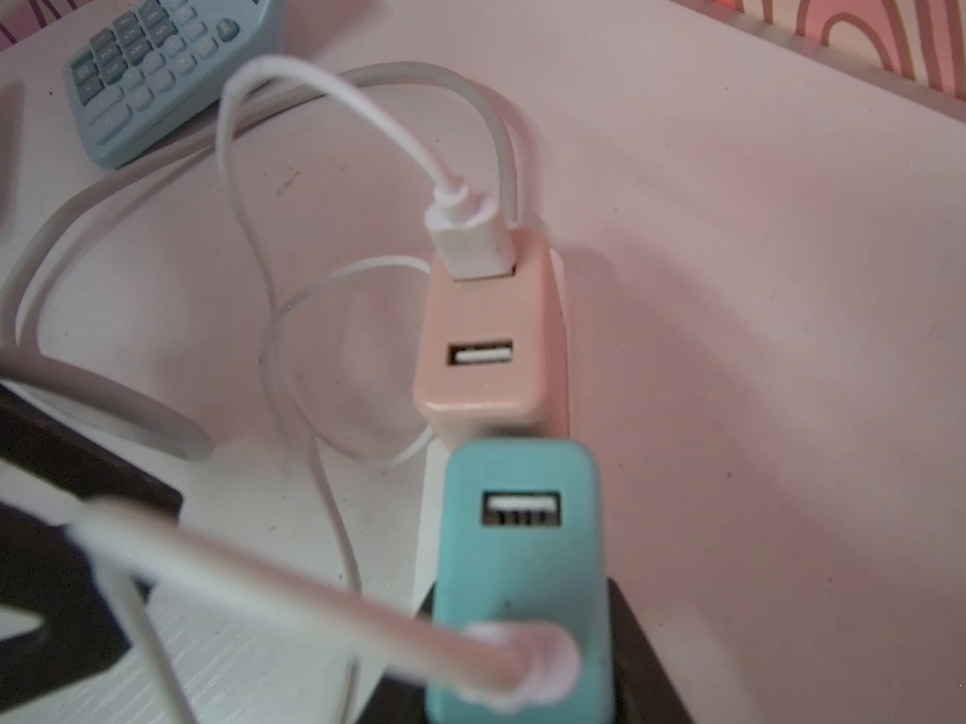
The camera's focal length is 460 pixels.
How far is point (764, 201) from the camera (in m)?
0.18
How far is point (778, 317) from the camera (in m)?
0.16
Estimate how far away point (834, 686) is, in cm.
11.2
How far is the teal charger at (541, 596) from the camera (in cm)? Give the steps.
True span ≈ 2.7 cm
Edge pixels: (434, 596), (608, 596)
Span in pixels = 608 - 434 = 174 px
Distance from the camera = focal length · true span / span in pixels = 460 · 2.7 / 174 = 7.1 cm
